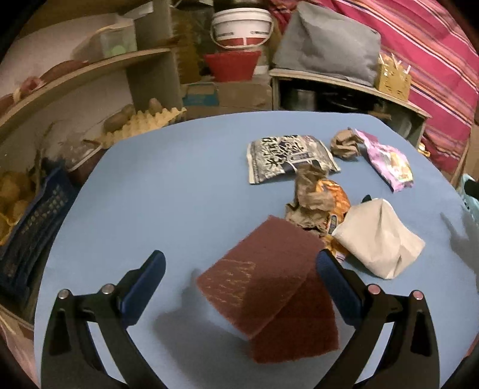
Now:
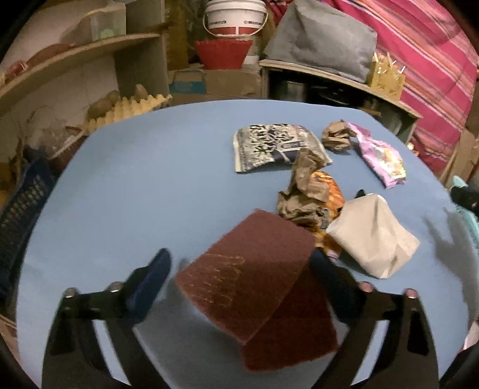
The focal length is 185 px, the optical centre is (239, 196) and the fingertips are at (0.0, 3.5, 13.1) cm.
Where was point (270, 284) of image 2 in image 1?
[276, 286]
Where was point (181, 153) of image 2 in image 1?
[197, 166]
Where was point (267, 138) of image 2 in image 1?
[278, 150]
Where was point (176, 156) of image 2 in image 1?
[193, 170]
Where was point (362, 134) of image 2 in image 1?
[369, 140]
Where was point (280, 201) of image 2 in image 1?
[288, 212]
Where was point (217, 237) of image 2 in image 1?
[233, 243]
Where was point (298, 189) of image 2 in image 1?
[299, 204]
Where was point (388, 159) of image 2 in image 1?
[395, 163]
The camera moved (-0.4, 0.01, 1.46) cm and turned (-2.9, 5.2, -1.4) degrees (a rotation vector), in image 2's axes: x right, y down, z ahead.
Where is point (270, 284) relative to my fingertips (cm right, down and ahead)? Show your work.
Same point in image 1: (276, 286)
Lens distortion: too large to triangulate
Estimated depth ≈ 9.6 cm
Right of the camera ≈ 1.7 cm
Down from the camera ≈ 5.0 cm
From the fingertips = (right, down, depth) - fingertips = (1.7, 5.0, 9.6) - (0.0, 3.5, 13.1) = (1.7, 1.5, -3.5) cm
Between the fingers? maybe
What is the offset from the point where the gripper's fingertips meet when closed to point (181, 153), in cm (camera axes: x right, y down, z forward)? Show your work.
Same point in image 1: (197, 166)
Lens distortion: small
Corrected for the turn = (197, 166) rotated by (2.9, -5.2, 1.4) degrees = (179, 154)
Disparity in x = 179 - 181 = -2 px, too small to triangulate
Estimated depth ≈ 22.6 cm
Right of the camera ≈ -7.5 cm
Down from the camera ≈ -5.6 cm
From the fingertips = (right, down, depth) - fingertips = (-7.5, -5.6, 22.6) - (0.0, 3.5, 13.1) = (-7.5, -9.1, 9.5) cm
Between the fingers? no
